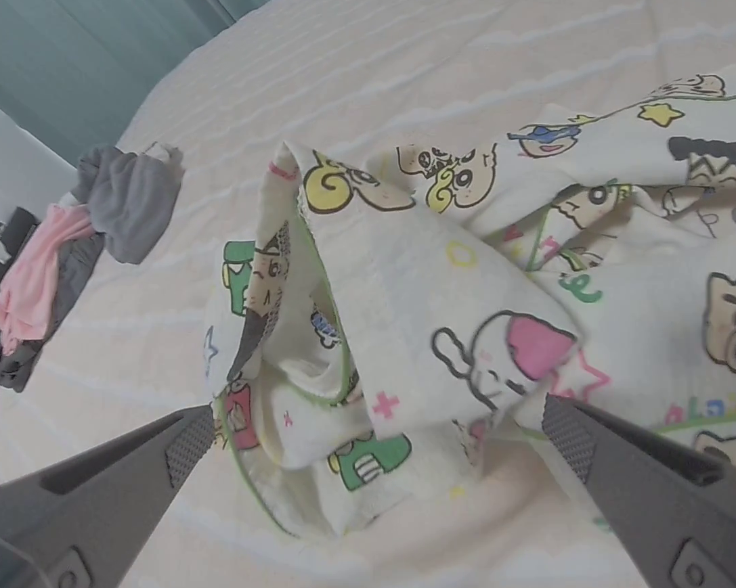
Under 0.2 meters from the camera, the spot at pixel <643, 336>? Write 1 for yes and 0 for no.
1
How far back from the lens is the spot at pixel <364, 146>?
0.286 meters.
